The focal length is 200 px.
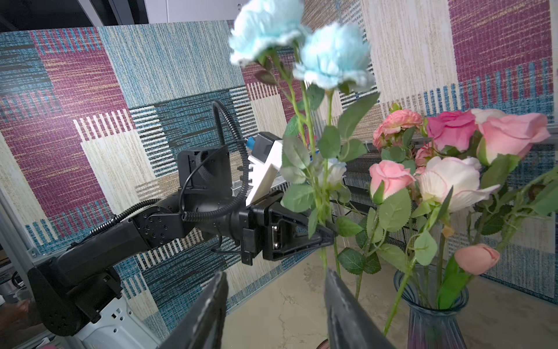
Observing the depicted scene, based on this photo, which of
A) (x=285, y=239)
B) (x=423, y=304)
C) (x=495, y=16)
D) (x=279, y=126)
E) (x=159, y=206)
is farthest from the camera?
(x=279, y=126)

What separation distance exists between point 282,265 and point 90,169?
75.9 centimetres

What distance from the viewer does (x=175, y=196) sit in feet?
0.951

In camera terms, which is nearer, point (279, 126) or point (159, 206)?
point (159, 206)

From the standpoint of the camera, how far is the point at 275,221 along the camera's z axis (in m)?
0.237

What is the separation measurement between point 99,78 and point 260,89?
0.505 meters

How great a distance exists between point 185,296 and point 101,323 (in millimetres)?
430

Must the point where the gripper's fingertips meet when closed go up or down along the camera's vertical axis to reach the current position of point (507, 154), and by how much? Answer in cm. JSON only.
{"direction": "up", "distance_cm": 6.9}

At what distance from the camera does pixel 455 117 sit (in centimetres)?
26.5

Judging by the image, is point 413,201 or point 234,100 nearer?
point 413,201

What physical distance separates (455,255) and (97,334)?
1.849 feet

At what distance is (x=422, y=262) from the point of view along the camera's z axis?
211 mm

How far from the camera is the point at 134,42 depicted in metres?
0.597

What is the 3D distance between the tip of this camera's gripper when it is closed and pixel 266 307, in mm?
694

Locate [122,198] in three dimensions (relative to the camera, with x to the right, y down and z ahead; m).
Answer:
(-0.474, 0.076, 0.604)

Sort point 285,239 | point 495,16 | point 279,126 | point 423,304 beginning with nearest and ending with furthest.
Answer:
point 285,239
point 423,304
point 495,16
point 279,126

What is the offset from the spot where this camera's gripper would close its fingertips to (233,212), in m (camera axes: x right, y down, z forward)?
(-0.054, -0.002, 0.160)

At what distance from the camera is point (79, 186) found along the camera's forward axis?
557 millimetres

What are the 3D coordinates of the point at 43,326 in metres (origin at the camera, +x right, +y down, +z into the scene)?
(-0.350, 0.218, 0.295)

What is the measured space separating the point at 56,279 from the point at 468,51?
86.9cm

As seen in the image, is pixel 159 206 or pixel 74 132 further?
pixel 74 132

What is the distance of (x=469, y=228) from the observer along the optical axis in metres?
0.274

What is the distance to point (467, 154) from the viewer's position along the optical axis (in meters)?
0.266

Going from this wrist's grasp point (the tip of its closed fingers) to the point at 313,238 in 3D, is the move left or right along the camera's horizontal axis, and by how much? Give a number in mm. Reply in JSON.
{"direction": "right", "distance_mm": 47}

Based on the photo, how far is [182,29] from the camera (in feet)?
2.141

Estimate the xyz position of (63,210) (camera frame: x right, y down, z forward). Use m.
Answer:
(-0.591, 0.101, 0.545)

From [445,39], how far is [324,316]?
0.743 meters
